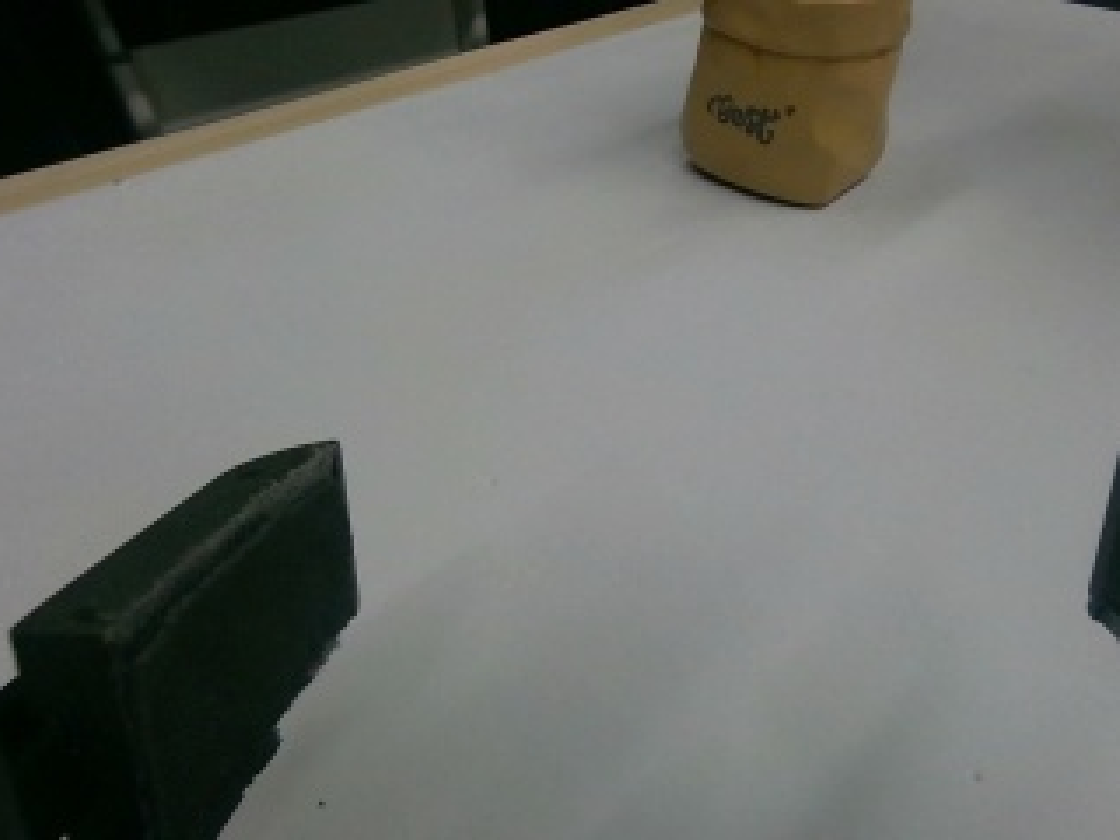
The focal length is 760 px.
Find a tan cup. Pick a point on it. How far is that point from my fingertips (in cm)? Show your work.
Where the fingertips would meet: pixel (719, 470), depth ≈ 11.4 cm
Tan cup: pixel (796, 57), depth ≈ 27.0 cm
Ahead = object depth - fingertip depth = 27.0 - 11.4 = 15.6 cm
Right of the fingertips ≈ 4.1 cm
Down from the fingertips ≈ -13.7 cm
Straight-line distance = √(ahead² + right² + down²) = √(15.6² + 4.1² + (-13.7)²) = 21.2 cm
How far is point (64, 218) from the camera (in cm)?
29.5
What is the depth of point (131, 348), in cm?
23.4
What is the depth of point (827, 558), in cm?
18.0
